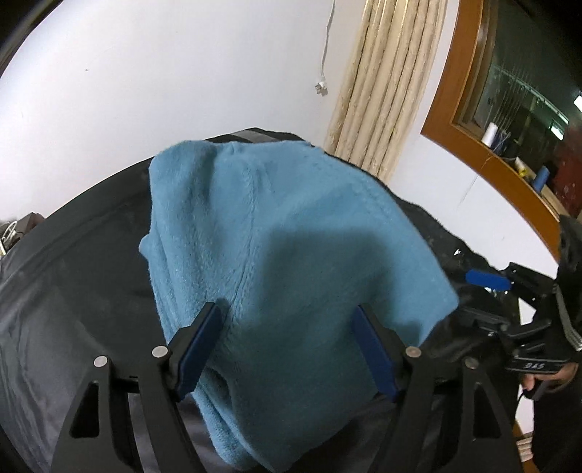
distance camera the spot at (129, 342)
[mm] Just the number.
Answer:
132
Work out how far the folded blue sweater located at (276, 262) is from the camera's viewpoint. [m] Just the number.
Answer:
0.13
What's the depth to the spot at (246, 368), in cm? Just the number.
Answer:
9
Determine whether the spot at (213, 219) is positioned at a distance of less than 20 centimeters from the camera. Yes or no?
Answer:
Yes
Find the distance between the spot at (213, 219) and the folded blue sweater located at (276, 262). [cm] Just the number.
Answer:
5
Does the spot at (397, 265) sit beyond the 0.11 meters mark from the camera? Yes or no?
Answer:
Yes
